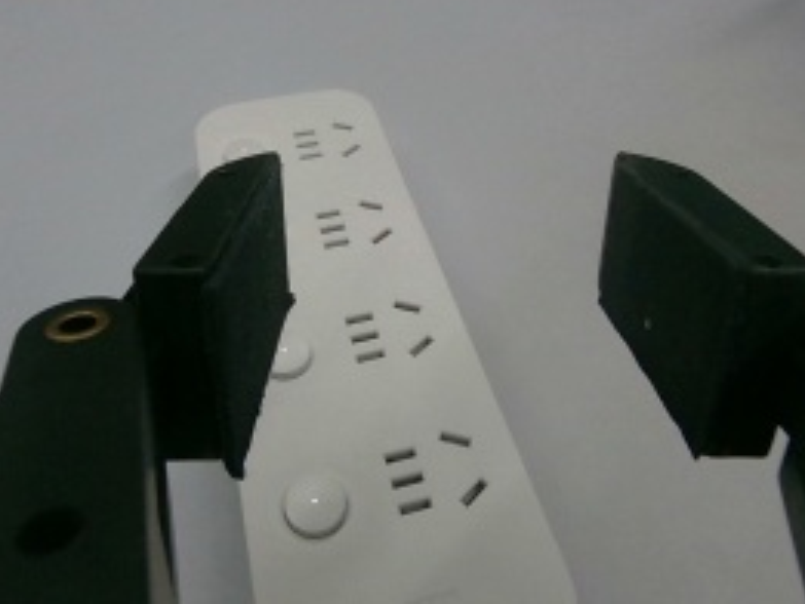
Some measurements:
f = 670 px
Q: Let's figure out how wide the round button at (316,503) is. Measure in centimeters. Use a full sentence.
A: The span of the round button at (316,503) from edge to edge is 1.5 cm.
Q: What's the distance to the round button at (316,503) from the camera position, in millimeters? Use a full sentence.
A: The z-distance from the camera to the round button at (316,503) is 159 mm.
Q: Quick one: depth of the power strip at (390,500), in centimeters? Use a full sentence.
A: Along the camera's viewing axis, the power strip at (390,500) is 16.0 cm out.
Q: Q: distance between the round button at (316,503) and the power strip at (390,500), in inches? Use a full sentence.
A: Going straight from the round button at (316,503) to the power strip at (390,500) covers 0.7 in.
